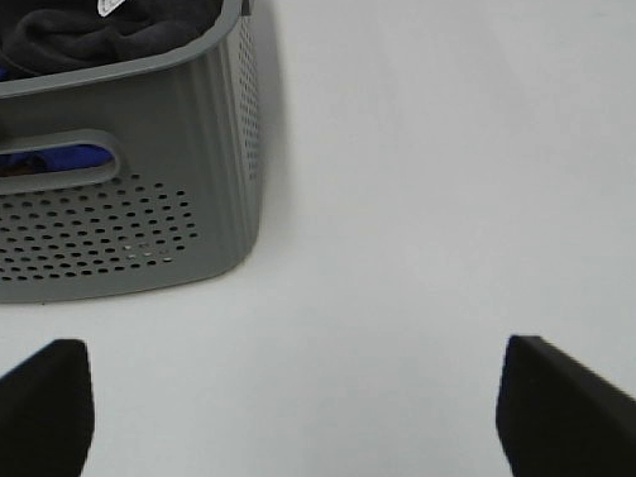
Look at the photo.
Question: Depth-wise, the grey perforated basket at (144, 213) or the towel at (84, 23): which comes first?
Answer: grey perforated basket

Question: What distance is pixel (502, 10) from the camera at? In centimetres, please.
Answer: 63.6

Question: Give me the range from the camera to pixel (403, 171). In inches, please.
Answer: 19.8

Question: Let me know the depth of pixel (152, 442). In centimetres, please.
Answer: 37.5

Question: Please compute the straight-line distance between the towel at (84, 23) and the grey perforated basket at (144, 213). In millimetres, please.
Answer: 175

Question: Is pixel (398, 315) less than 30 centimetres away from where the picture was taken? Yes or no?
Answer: no

